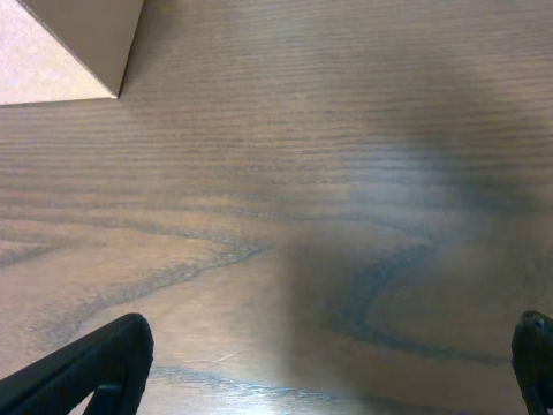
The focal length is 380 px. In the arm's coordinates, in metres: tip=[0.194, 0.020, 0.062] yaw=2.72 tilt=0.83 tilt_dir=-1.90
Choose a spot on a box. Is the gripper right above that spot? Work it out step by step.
Box: at (46, 46)
Where the gripper would land: (346, 352)
Offset right in the image ≈ -0.149 m
Offset up in the image ≈ 0.144 m
Image right, in the arm's axes = (cos(yaw), sin(yaw)) = (cos(2.72), sin(2.72)) = (-0.912, 0.409)
Image up, in the arm's axes = (-sin(yaw), cos(yaw)) = (-0.409, -0.912)
Move = offset right × image right + offset up × image up = -0.149 × (-0.912, 0.409) + 0.144 × (-0.409, -0.912) = (0.077, -0.192) m
Target = tip + move = (0.194, 0.020) + (0.077, -0.192) = (0.271, -0.172) m
Distance to move = √(0.077² + (-0.192)²) = 0.207 m
Lined up (within 0.02 m)? 0.207 ≥ 0.02, so no
